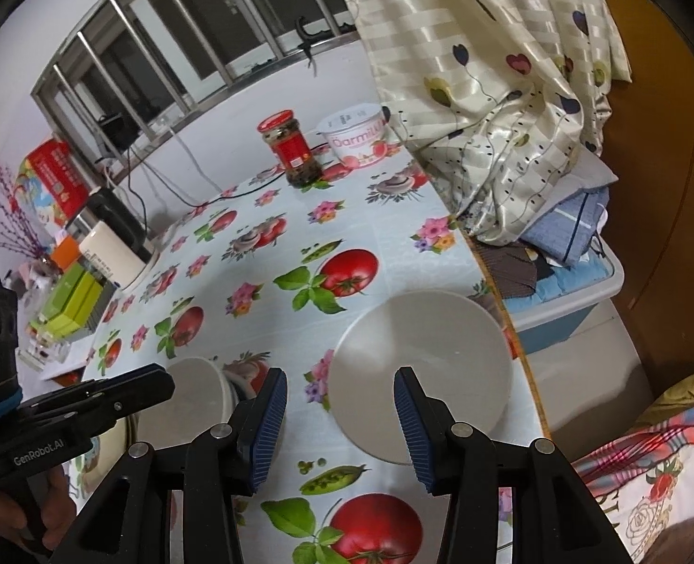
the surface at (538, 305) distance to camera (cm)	51.3
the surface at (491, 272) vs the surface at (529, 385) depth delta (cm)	38.5
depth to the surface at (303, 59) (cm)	51.6
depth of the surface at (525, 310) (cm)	51.8
